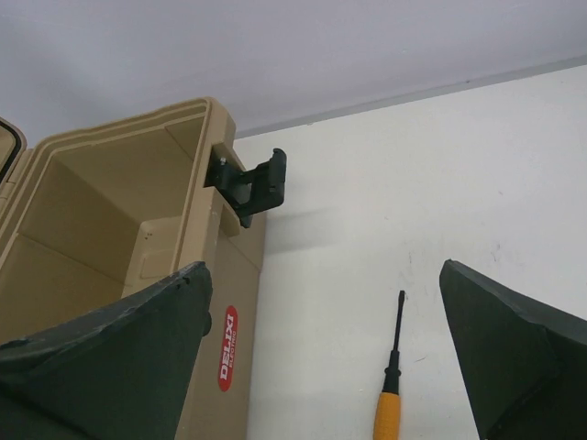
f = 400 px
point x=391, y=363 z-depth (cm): 37.0
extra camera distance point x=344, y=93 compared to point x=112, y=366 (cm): 49.2
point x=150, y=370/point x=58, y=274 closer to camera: point x=150, y=370
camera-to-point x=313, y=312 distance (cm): 43.3
